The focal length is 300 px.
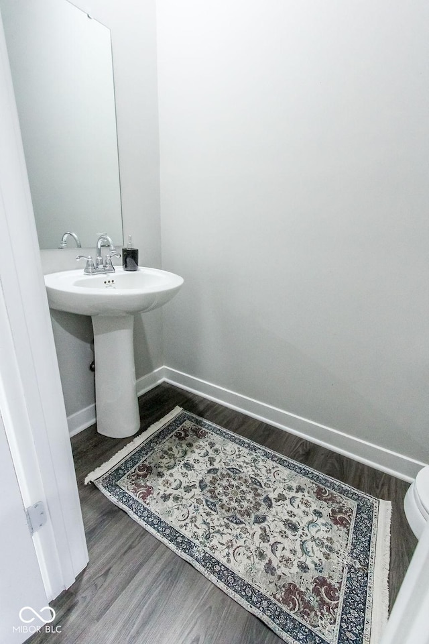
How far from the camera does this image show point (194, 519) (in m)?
1.13

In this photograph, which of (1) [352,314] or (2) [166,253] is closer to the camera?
(1) [352,314]

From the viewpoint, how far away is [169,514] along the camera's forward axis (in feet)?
3.76

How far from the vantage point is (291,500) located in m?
1.24

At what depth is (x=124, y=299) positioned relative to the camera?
1090 millimetres

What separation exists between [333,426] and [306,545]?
59 centimetres

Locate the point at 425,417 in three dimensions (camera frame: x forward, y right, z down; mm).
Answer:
(1275, 906, 411)

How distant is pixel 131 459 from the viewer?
1.40 m

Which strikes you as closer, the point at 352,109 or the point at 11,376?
the point at 11,376

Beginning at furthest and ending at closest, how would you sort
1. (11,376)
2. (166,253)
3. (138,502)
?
1. (166,253)
2. (138,502)
3. (11,376)

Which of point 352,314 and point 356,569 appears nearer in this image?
point 356,569

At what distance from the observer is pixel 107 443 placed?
1.50 meters

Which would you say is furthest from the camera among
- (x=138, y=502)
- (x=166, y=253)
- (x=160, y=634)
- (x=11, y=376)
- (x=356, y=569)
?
(x=166, y=253)

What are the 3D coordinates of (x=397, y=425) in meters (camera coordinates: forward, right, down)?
(1.34, 0.83, 0.47)

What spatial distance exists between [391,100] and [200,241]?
1005mm

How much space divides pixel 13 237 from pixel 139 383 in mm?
1411

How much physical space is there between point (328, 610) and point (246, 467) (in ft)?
1.86

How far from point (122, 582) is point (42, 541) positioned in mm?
307

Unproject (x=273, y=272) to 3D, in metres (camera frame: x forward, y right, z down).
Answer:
(1.50, 0.30, -0.25)

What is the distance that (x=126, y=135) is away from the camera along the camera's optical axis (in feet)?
4.92

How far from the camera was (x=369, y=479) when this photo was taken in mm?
1361

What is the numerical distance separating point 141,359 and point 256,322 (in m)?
0.79

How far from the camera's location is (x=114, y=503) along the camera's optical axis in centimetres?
118
